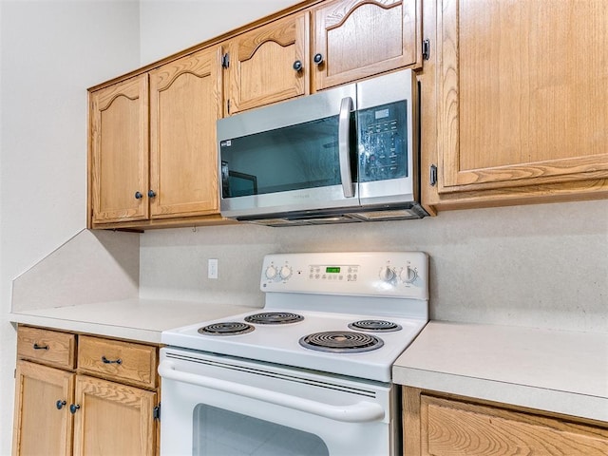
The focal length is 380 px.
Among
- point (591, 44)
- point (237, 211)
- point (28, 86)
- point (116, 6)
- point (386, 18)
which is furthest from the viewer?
point (116, 6)

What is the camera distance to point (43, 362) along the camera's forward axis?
5.31 feet

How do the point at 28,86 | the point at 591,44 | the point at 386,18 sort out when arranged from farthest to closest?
the point at 28,86, the point at 386,18, the point at 591,44

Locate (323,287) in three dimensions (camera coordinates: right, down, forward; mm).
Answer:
(79, 241, 1560)

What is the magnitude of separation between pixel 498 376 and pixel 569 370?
18cm

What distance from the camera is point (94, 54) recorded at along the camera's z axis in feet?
6.78

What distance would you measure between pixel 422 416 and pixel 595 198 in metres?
0.86

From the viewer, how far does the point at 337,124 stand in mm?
1275

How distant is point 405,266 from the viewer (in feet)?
4.68

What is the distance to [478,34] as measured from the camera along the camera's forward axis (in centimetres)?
113

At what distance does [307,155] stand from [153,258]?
4.28 feet

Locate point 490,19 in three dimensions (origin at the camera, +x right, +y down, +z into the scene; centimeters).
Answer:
(54, -61, 112)

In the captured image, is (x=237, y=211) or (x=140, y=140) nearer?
(x=237, y=211)

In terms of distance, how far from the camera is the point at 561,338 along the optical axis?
114cm

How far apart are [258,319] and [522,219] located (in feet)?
3.28

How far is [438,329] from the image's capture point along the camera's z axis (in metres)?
1.29

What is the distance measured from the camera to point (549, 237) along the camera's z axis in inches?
50.1

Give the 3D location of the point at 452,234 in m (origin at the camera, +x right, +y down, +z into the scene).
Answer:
(0.55, 0.02, 1.43)

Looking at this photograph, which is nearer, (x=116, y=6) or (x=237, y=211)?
(x=237, y=211)

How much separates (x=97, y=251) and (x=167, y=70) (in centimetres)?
101

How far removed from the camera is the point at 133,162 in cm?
188

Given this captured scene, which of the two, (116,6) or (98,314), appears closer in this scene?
(98,314)

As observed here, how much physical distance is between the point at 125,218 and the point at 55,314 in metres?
0.52
